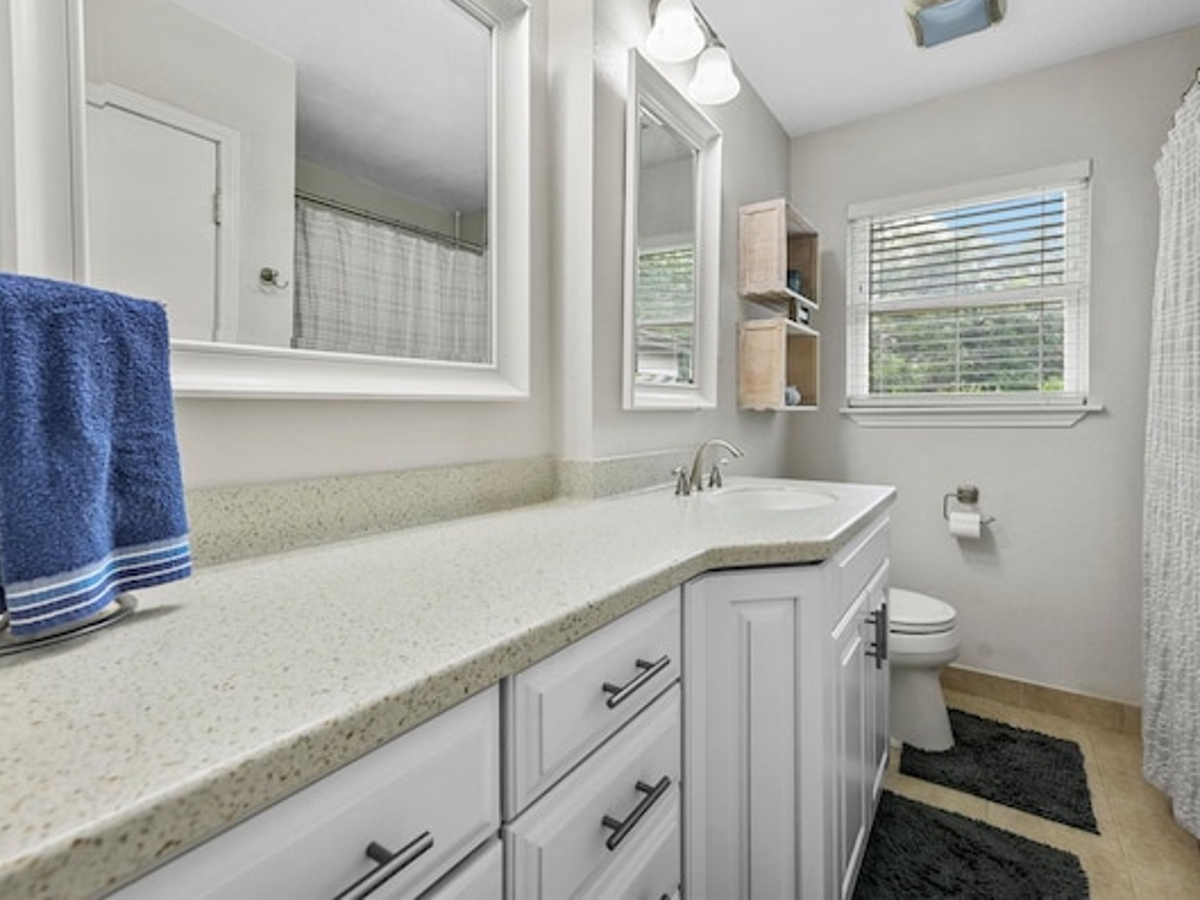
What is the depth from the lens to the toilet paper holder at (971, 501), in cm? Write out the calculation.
Opposite edges: (943, 515), (995, 515)
Physical size across the line of sight ≈ 19.9 cm
Apparent size = 995 - 943 = 52 px
Focal length ≈ 580 px
Distance from the camera = focal length * physical size / apparent size = 580 * 19.9 / 52 = 222.0 cm
